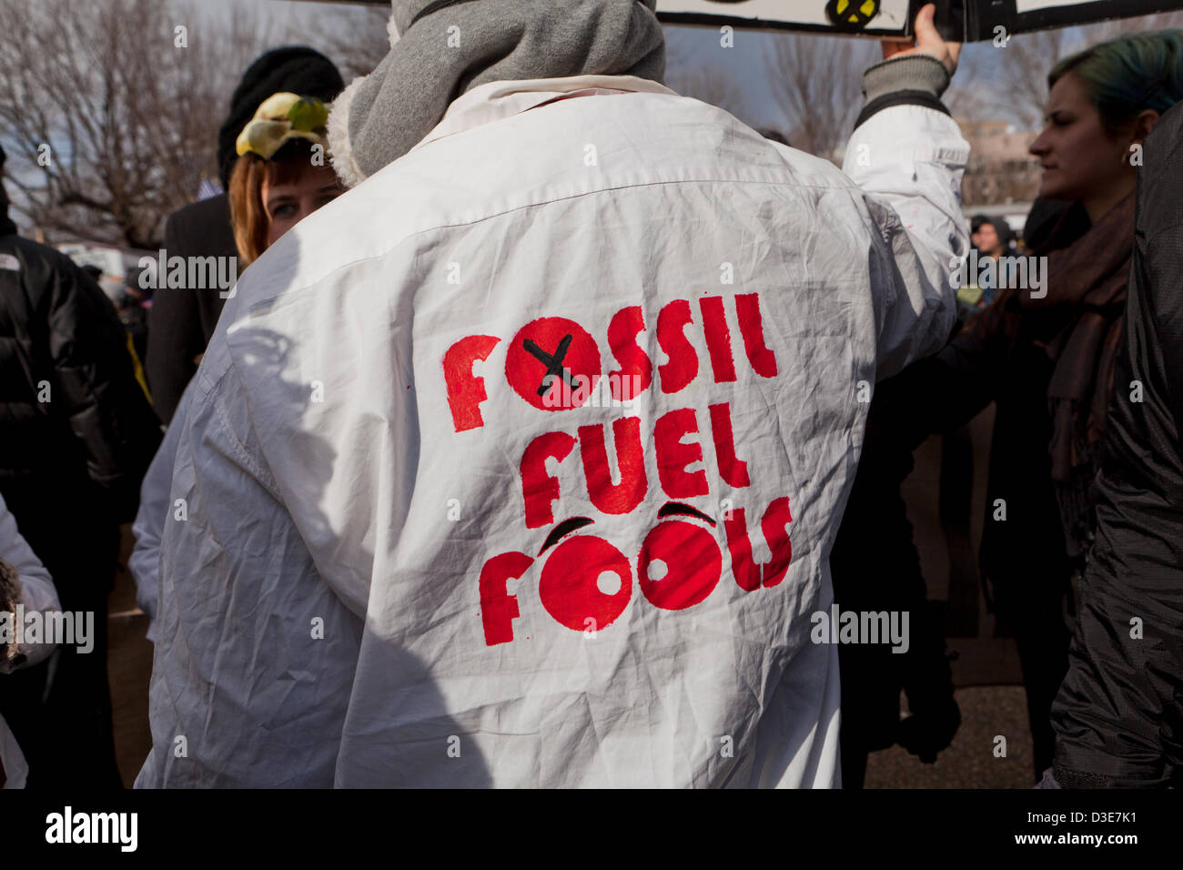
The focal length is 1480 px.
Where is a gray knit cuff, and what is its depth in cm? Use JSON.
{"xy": [905, 77], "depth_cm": 147.8}
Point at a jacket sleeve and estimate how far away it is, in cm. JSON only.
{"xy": [911, 219], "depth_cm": 137.1}
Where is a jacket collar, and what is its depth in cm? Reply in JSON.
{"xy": [529, 97], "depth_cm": 115.5}
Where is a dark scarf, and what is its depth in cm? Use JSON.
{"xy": [1076, 346], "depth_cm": 171.5}
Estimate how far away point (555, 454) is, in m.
1.121
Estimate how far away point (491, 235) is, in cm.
110.8
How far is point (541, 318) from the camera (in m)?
1.118
